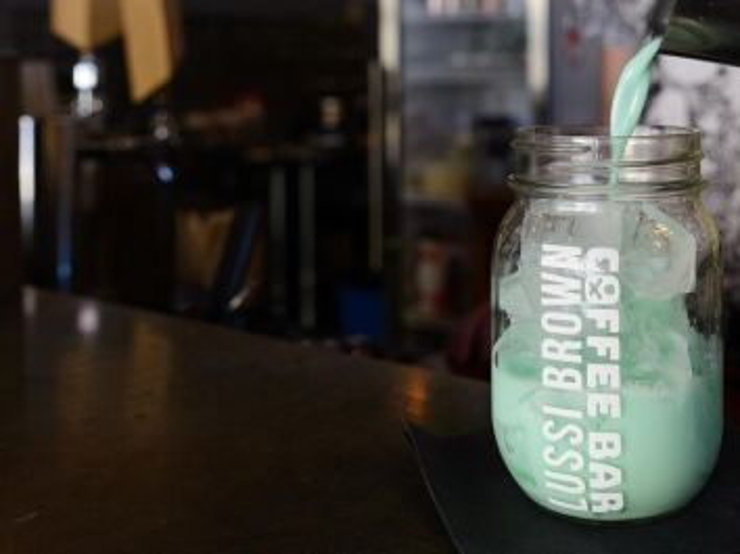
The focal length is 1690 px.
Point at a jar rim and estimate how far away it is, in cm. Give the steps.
Position in the image: (605, 159)
Edge pixels: (517, 162), (699, 159)
Apparent size = √((699 − 517)² + (162 − 159)²) = 182 px
Real size ≈ 6.8 cm
Depth = focal length × real size ÷ apparent size = 1690 × 6.8 ÷ 182 = 63.1 cm
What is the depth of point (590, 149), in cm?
62.9
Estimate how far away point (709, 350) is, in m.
0.641
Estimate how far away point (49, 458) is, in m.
0.736
